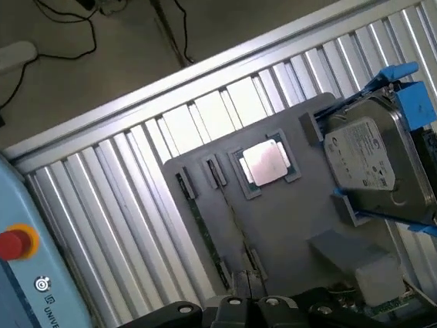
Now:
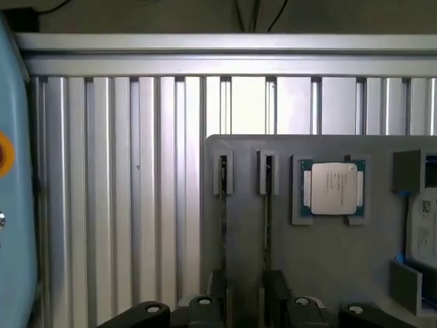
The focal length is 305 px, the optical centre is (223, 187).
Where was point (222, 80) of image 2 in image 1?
[157, 119]
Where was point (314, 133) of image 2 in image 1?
[237, 128]
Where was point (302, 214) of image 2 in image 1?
[251, 189]
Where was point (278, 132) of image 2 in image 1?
[211, 138]
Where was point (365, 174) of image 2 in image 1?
[283, 142]
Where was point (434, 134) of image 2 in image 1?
[324, 91]
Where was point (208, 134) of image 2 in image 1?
[163, 162]
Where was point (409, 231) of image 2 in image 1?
[332, 168]
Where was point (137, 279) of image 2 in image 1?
[159, 285]
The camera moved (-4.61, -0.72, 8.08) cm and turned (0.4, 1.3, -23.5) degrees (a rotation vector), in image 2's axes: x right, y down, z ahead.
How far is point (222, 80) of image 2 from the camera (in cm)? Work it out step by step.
Same point in image 1: (157, 119)
Lens distortion: small
Corrected for the turn = (157, 119) rotated by (-0.4, -1.3, 23.5) degrees = (182, 99)
Shift in x = 182 - 222 = -40 px
Pixels from centre = 182 - 223 = -41 px
Depth = (focal length × move right - pixels from centre × move ahead) / shift = (305 × (-4.61) - (-41) × 8.08) / (-40) = (-1406.05 - (-331.28)) / (-40) = -1074.77 / (-40) = 26.9 cm
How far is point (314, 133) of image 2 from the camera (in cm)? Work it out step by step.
Same point in image 1: (237, 128)
Lens distortion: small
Corrected for the turn = (237, 128) rotated by (-0.4, -1.3, 23.5) degrees = (252, 139)
Shift in x = 252 - 314 = -62 px
Pixels from centre = 252 - 223 = 29 px
Depth = (focal length × move right - pixels from centre × move ahead) / shift = (305 × (-4.61) - 29 × 8.08) / (-62) = (-1406.05 - 234.32) / (-62) = -1640.37 / (-62) = 26.5 cm
